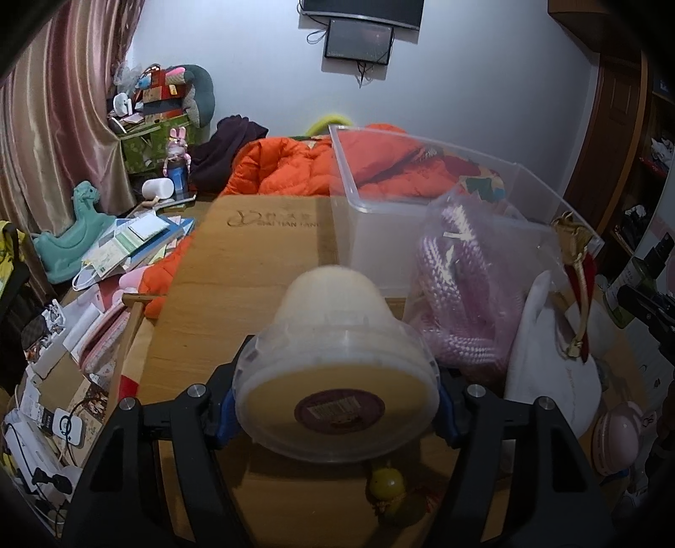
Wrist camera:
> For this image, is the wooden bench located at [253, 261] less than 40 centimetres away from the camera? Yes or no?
yes
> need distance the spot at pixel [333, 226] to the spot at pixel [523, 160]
226.1 centimetres
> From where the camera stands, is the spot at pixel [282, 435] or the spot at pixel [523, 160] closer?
the spot at pixel [282, 435]
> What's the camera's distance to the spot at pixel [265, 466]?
9.3 centimetres
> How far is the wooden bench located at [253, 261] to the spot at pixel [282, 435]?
13.4 centimetres
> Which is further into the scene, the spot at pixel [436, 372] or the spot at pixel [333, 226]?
the spot at pixel [333, 226]
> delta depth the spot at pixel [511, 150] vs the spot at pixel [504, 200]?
127.1 centimetres
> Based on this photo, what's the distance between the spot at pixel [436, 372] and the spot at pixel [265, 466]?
8.9 centimetres
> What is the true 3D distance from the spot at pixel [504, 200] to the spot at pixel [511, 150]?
193.7 centimetres
